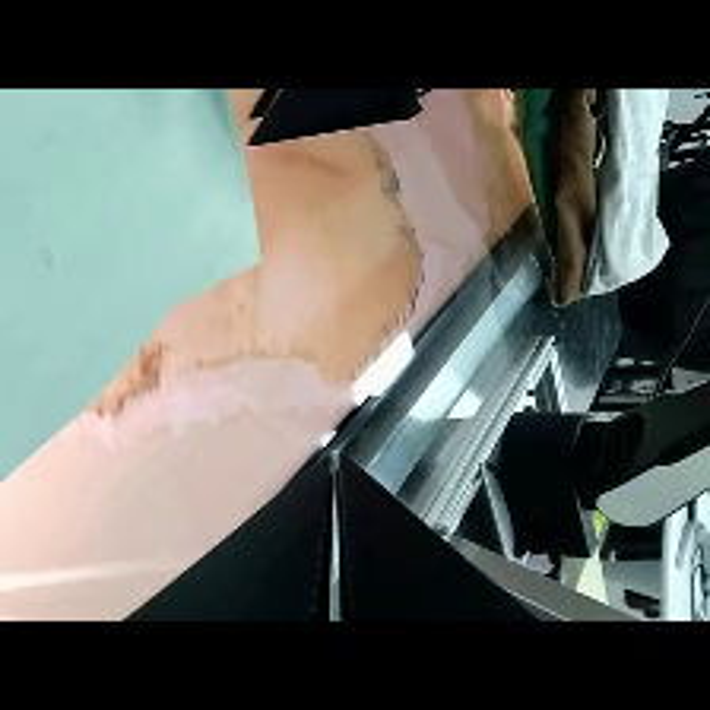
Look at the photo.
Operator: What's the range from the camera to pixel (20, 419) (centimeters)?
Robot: 34.5 cm.
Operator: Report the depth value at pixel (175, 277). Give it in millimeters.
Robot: 425 mm.
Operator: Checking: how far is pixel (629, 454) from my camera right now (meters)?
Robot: 0.670 m.
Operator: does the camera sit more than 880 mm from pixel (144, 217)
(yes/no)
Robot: No.
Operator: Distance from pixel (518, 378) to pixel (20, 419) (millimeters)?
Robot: 572 mm.
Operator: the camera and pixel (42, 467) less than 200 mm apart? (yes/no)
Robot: No.
